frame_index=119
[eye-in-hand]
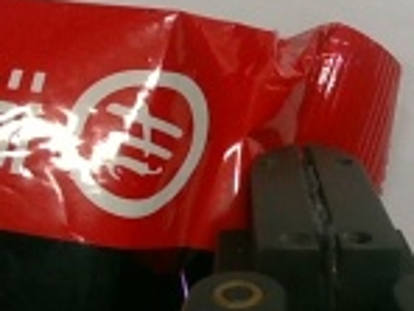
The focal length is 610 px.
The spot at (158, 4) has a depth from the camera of 5.9 in.
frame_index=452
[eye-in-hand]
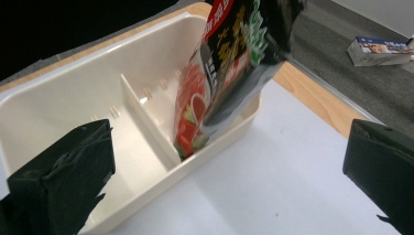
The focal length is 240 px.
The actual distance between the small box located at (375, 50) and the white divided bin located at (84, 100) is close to 55.1 in.
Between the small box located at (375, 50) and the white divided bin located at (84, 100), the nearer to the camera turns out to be the white divided bin.
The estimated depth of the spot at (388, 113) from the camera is 43.1 in.
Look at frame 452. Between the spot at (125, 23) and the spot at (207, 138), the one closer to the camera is the spot at (207, 138).
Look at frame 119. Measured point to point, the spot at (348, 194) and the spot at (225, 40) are 1.4 in apart.
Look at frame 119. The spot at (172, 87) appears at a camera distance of 3.9 in.
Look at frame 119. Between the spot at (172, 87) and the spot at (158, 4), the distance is 2.2 in.
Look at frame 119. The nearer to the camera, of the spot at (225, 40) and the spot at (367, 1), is the spot at (225, 40).
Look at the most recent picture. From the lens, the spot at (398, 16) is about 49.1 in away.
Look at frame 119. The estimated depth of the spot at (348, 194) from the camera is 3.4 in.
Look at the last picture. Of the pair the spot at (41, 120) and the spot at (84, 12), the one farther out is the spot at (84, 12).
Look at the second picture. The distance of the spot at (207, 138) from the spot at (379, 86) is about 51.7 in.
